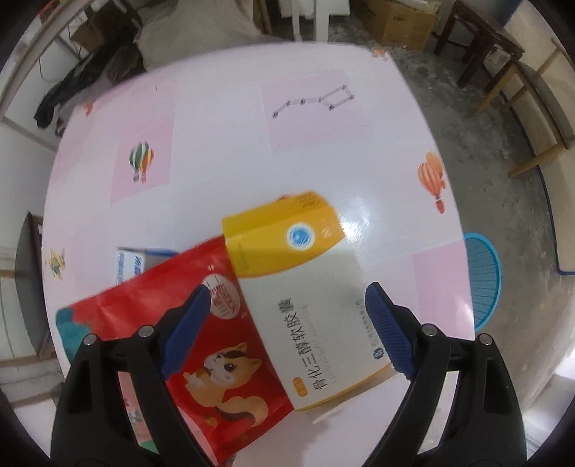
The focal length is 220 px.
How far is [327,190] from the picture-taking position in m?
0.170

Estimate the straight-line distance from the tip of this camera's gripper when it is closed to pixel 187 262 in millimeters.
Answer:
69

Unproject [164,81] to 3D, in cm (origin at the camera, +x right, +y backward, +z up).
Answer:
(-17.2, -21.7, 20.4)

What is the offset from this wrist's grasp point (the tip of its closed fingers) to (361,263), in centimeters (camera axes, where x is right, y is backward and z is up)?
(5.5, -2.8, 0.9)

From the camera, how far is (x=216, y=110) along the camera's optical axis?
0.639ft

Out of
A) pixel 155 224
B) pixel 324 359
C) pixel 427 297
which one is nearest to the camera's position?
pixel 324 359

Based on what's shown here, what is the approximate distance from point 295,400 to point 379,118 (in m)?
0.231

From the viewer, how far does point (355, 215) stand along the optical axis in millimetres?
165

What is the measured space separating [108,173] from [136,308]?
18.9 cm

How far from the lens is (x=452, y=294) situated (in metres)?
0.148

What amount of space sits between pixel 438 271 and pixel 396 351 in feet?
0.370

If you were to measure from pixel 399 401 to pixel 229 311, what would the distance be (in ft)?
0.562

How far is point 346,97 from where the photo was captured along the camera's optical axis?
18.4 centimetres

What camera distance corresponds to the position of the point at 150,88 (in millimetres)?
218

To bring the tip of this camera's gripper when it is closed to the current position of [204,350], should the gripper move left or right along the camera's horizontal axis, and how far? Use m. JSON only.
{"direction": "left", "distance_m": 0.053}

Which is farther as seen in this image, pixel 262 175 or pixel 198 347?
pixel 262 175

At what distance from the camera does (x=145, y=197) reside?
18.7cm

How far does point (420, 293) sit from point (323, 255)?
0.332ft

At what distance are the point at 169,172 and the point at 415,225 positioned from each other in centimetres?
22.9

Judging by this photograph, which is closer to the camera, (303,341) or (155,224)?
(303,341)

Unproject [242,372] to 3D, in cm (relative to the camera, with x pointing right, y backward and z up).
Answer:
(-3.0, -11.8, -9.2)

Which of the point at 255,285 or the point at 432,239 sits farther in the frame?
the point at 432,239

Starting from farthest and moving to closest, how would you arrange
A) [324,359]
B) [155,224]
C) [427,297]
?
[155,224]
[427,297]
[324,359]

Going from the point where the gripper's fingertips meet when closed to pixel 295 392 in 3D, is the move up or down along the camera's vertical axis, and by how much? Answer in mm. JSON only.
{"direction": "down", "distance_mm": 55}

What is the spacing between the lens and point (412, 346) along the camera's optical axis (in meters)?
0.066

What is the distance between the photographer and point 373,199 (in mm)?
166

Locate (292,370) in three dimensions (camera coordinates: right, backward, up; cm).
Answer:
(0.2, -10.1, -7.6)
